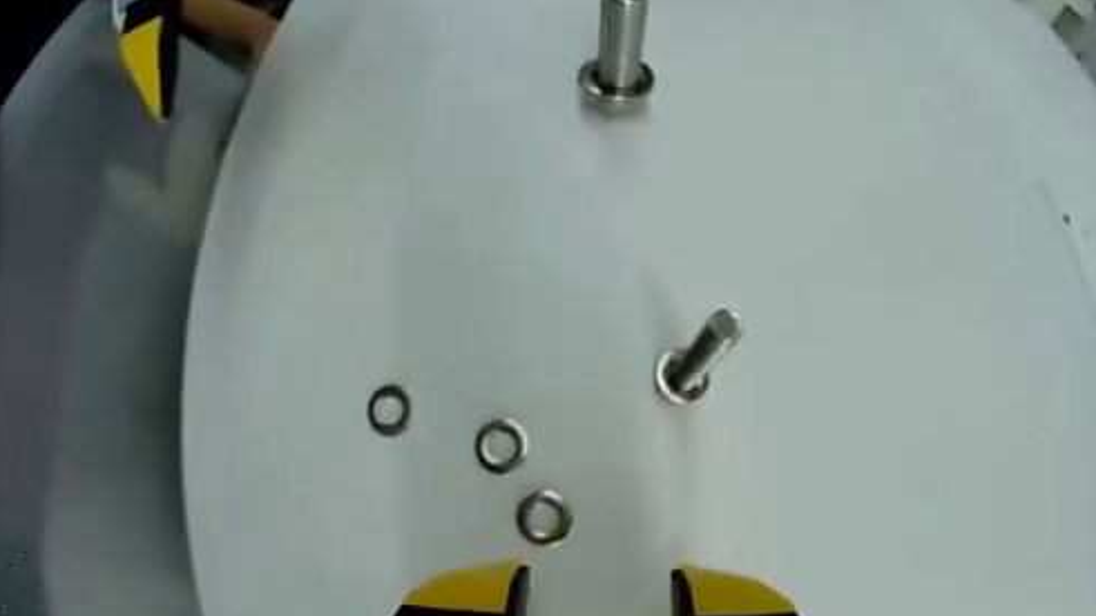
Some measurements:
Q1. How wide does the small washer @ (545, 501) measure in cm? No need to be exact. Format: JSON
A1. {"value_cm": 2}

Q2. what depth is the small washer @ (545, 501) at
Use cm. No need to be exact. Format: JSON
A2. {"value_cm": 16}

